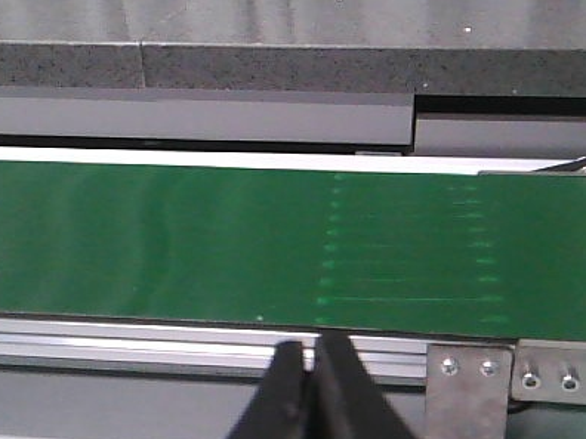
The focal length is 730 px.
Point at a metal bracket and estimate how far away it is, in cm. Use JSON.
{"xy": [466, 374], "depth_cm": 29.6}
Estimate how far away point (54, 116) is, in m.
0.636
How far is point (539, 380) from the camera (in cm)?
28.7
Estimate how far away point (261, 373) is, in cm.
31.7
